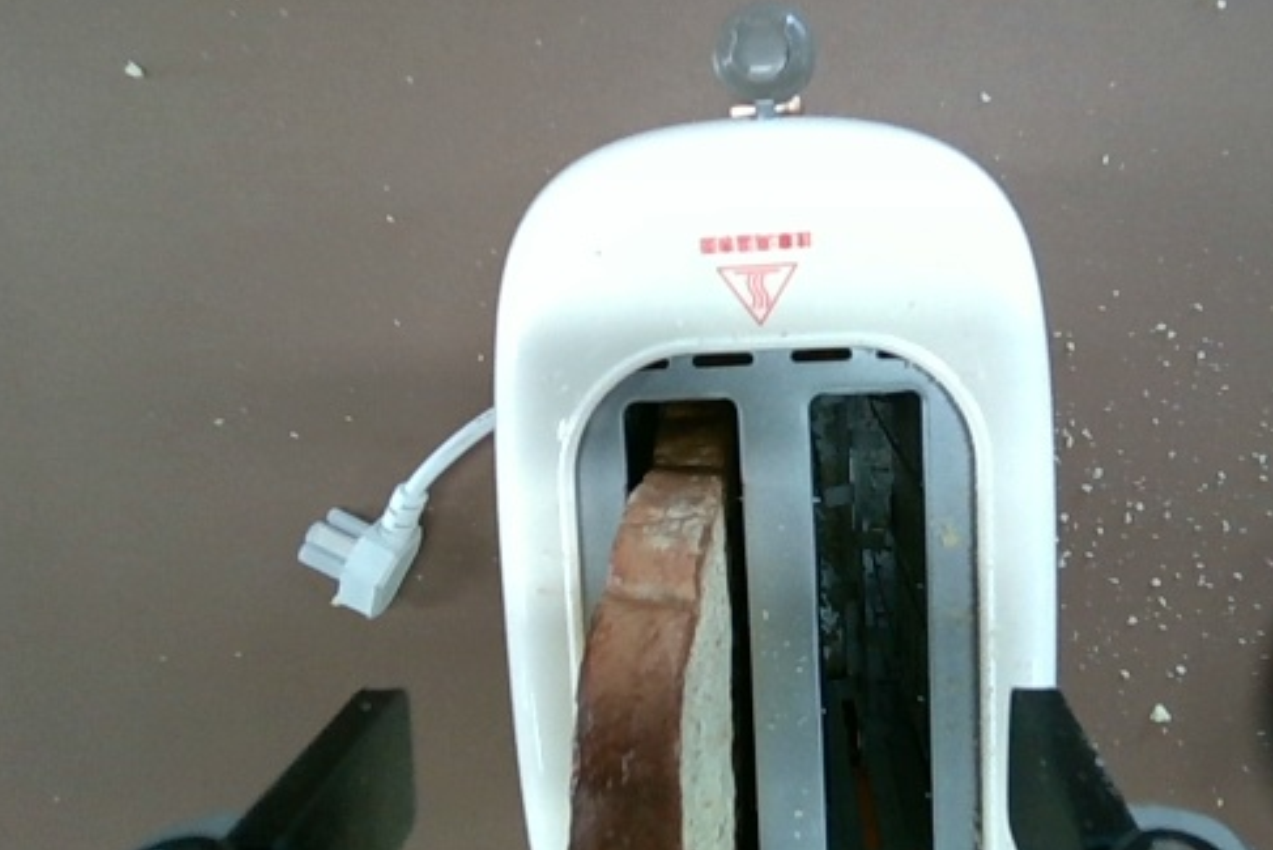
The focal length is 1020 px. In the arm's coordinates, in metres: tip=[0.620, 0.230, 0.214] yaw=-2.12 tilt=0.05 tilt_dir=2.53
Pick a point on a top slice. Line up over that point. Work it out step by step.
Top slice: pixel (657, 710)
Going straight down, the gripper lands at: (723, 635)
Error right in the picture ~ -0.009 m
Error up in the picture ~ 0.000 m
Picture right, in the arm's axes = (cos(yaw), sin(yaw)) = (cos(-2.12), sin(-2.12)) = (-0.522, -0.853)
Picture up, in the arm's axes = (-sin(yaw), cos(yaw)) = (0.853, -0.522)
Move = error right * picture right + error up * picture up = -0.009 * (-0.522, -0.853) + 0.000 * (0.853, -0.522) = (0.005, 0.008) m
New position = tip + move = (0.620, 0.230) + (0.005, 0.008) = (0.625, 0.238) m
Length of the move = sqrt(0.005**2 + 0.008**2) = 0.009 m
Already lined up (within 0.02 m)? 0.009 < 0.02, so yes
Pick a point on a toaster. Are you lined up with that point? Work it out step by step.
Toaster: pixel (769, 249)
Going straight down, the gripper lands at: (723, 635)
Error right in the picture ~ 0.009 m
Error up in the picture ~ 0.071 m
Picture right, in the arm's axes = (cos(yaw), sin(yaw)) = (cos(-2.12), sin(-2.12)) = (-0.522, -0.853)
Picture up, in the arm's axes = (-sin(yaw), cos(yaw)) = (0.853, -0.522)
Move = error right * picture right + error up * picture up = 0.009 * (-0.522, -0.853) + 0.071 * (0.853, -0.522) = (0.056, -0.045) m
New position = tip + move = (0.620, 0.230) + (0.056, -0.045) = (0.676, 0.185) m
Length of the move = sqrt(0.056**2 + (-0.045)**2) = 0.072 m
Lined up (within 0.02 m)? 0.072 >= 0.02, so no
